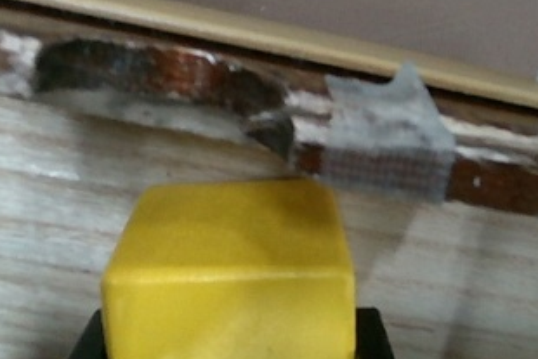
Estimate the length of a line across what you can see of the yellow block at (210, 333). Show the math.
Actual size ≈ 4.9 cm
Opposite edges: (106, 337), (352, 328)
Size in pixels = √((352 − 106)² + (337 − 328)²) = 246 px
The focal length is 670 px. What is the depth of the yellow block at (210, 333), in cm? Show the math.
Depth = focal length × actual size ÷ size in pixels = 670 × 4.9 ÷ 246 = 13.3 cm
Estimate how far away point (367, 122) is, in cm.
10.1
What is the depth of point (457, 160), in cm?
10.1
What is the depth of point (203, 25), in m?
0.115
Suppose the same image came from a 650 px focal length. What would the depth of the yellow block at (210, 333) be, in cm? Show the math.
Depth = focal length × actual size ÷ size in pixels = 650 × 4.9 ÷ 246 = 12.9 cm
